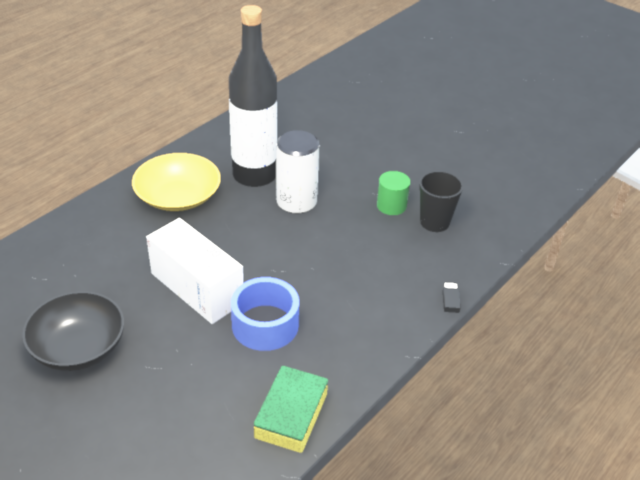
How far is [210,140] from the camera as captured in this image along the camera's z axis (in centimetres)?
149.4

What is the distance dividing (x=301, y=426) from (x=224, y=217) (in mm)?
439

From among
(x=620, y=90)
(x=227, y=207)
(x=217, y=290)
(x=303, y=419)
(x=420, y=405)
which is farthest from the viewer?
(x=420, y=405)

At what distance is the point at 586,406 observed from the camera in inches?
86.90

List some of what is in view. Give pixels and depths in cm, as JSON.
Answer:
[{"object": "can", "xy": [297, 171], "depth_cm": 129.2}, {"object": "sponge", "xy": [291, 409], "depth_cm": 103.2}]

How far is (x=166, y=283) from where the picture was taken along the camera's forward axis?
3.998 ft

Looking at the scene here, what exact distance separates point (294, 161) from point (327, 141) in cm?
23.8

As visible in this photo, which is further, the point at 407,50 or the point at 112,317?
the point at 407,50

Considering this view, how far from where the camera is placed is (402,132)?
1.533 meters

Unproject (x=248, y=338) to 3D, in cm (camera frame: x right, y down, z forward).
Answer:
(-9.7, 13.3, 112.9)

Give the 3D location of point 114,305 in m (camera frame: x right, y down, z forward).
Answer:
(-0.280, 0.089, 1.139)

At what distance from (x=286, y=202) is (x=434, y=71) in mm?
537

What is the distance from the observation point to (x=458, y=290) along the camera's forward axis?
122.2 cm

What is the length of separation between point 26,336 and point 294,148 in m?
0.473

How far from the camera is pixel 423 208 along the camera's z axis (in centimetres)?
131.0

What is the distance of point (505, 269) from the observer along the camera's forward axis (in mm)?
1274

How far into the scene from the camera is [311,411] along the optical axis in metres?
1.030

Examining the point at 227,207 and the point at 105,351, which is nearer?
the point at 105,351
